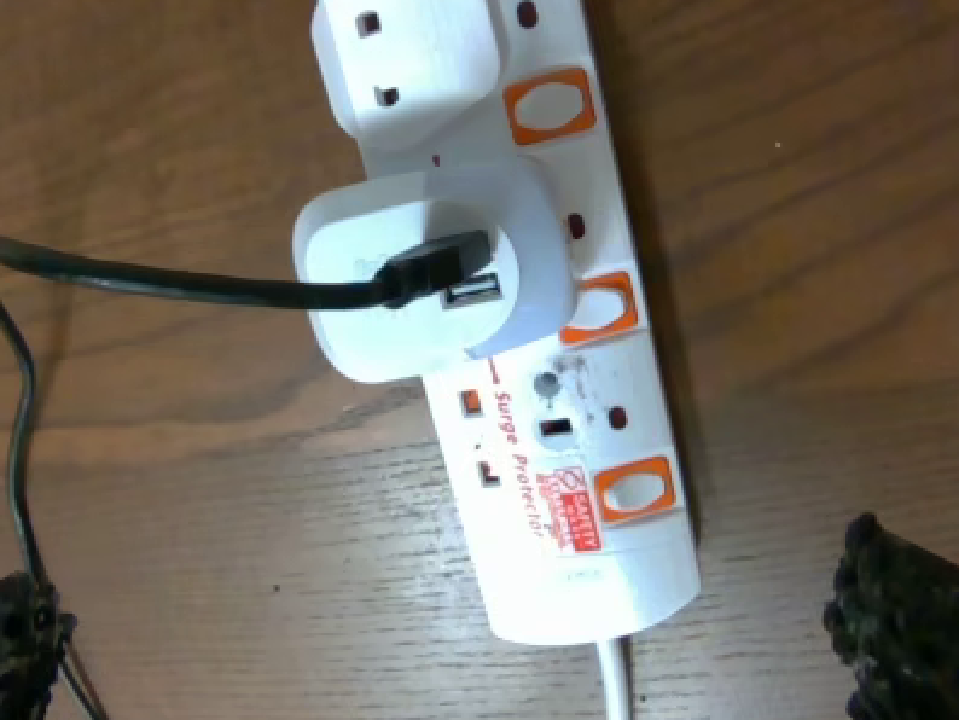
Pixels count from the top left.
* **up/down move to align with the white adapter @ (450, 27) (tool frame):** up 5.8 cm
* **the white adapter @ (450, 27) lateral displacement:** right 0.9 cm
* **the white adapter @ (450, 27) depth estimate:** 19.6 cm
